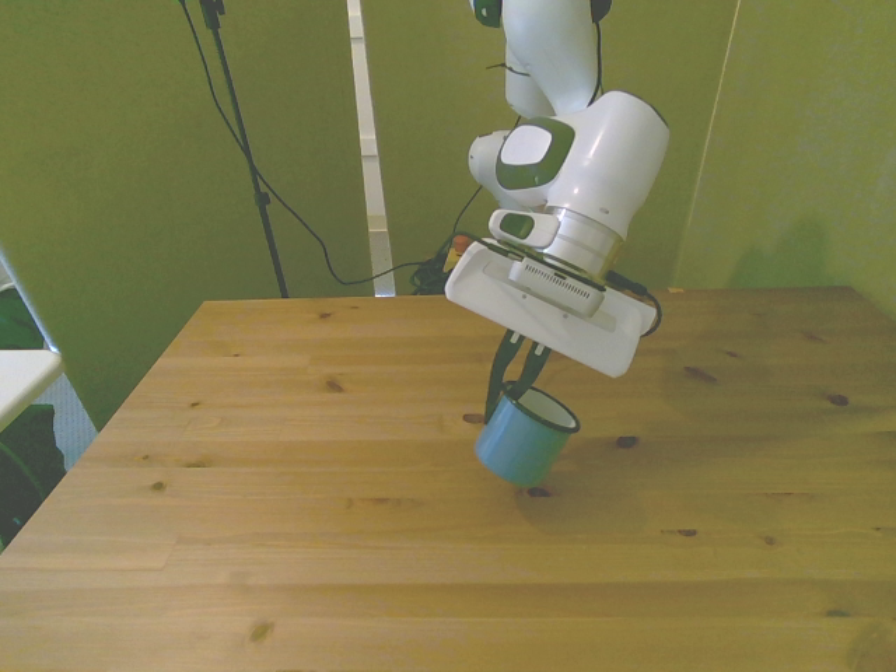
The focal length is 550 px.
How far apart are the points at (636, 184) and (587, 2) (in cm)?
29.4
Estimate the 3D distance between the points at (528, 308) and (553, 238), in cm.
7.3
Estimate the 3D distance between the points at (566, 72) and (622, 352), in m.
0.37
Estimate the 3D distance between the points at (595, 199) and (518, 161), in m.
0.10
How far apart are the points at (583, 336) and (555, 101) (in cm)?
34.9
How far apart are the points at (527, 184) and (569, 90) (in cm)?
21.3
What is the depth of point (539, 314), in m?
0.55
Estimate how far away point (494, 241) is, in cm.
54.2
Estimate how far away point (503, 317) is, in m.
0.55
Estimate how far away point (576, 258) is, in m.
0.51
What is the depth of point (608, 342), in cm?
53.5
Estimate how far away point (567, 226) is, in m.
0.52
